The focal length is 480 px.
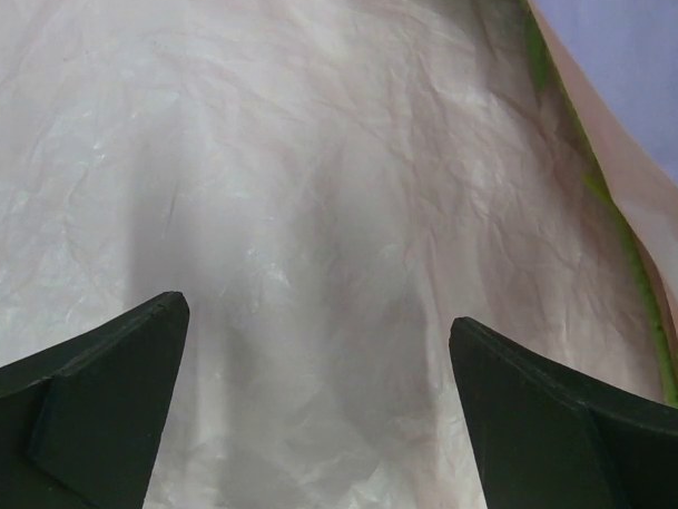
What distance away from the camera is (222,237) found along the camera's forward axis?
16.6 cm

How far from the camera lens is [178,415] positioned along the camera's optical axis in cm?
16.0

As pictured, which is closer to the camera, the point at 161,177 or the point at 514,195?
the point at 161,177

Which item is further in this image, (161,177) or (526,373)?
(161,177)

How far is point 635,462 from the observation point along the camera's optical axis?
0.210 ft

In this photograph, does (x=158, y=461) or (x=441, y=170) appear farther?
(x=441, y=170)

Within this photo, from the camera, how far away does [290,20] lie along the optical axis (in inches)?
6.98

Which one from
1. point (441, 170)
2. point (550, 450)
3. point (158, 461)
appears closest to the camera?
point (550, 450)

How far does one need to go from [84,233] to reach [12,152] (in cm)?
3.7

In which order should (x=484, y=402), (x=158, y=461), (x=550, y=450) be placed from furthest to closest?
(x=158, y=461)
(x=484, y=402)
(x=550, y=450)

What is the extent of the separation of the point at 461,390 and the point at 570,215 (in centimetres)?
9.2

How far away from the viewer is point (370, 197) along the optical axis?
0.17m

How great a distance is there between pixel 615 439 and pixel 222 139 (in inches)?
5.68

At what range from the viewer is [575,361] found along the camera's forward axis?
18.4 centimetres

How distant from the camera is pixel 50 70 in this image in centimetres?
16.2

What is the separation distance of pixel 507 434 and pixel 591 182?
0.414ft

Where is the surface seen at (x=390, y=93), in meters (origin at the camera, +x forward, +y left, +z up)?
(0.182, -0.019, 0.060)

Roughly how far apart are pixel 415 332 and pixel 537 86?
10.8 centimetres

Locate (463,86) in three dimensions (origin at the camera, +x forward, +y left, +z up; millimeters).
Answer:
(187, -47, 64)

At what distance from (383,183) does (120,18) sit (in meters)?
0.11

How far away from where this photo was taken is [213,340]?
0.537 ft

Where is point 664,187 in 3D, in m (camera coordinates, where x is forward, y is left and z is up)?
(0.126, -0.082, 0.017)

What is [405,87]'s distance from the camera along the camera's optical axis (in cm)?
18.3
